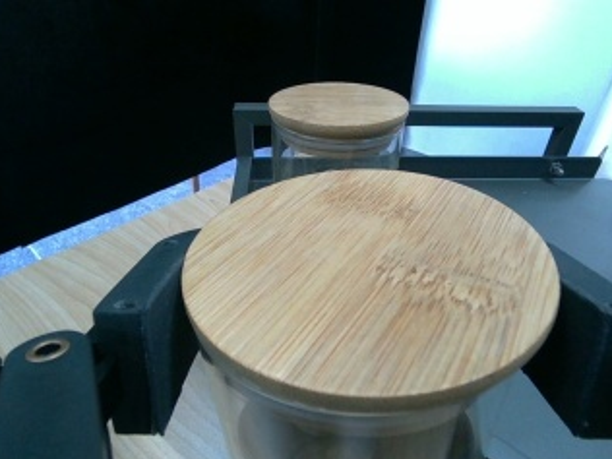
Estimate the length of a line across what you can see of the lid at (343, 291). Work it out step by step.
Real size ≈ 6.2 cm
Opposite edges: (183, 291), (558, 291)
Size in the image = 558 − 183 = 375 px
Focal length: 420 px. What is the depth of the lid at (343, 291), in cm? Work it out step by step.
Distance from the camera = focal length × real size / size in the image = 420 × 6.2 / 375 = 6.9 cm
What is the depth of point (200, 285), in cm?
7.1
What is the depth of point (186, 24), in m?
1.034
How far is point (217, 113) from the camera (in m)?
1.203
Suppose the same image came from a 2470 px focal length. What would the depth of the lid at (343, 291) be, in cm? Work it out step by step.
Distance from the camera = focal length × real size / size in the image = 2470 × 6.2 / 375 = 40.8 cm
